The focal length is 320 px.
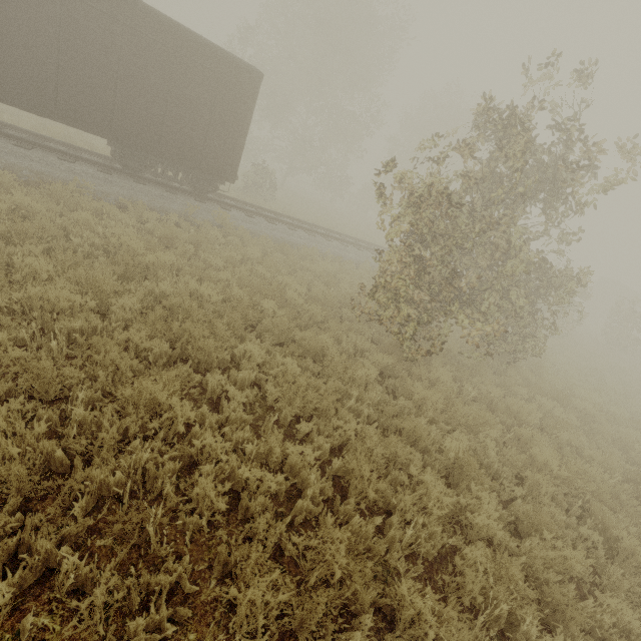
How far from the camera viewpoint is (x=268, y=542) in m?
2.95

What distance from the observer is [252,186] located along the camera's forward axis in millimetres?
20406

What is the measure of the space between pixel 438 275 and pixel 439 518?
5.10 m

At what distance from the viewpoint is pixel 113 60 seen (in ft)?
29.9

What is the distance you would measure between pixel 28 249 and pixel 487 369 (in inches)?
451

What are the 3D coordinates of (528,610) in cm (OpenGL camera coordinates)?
(215, -300, -331)

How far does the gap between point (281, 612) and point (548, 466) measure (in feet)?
18.2

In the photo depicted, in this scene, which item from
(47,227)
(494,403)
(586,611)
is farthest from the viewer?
(494,403)

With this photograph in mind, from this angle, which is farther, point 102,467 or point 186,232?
point 186,232

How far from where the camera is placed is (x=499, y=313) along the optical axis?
8312 mm

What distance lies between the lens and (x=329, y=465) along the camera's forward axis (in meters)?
4.68

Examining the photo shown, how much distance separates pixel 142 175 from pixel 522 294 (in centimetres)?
1297

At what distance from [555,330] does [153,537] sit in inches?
441

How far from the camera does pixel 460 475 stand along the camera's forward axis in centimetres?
509

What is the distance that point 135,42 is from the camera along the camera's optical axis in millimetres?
9094

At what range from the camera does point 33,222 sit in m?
6.84

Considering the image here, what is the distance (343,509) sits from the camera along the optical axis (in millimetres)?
3965

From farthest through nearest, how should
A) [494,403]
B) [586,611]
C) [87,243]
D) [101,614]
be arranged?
[494,403]
[87,243]
[586,611]
[101,614]

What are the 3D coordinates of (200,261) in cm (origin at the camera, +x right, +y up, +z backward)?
(-331, 162, -885)

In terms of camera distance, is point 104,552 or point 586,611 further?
point 586,611

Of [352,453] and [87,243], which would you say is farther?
[87,243]

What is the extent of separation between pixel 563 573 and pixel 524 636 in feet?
6.10

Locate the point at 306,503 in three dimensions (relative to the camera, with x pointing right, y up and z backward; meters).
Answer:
(-0.16, -2.14, -3.74)
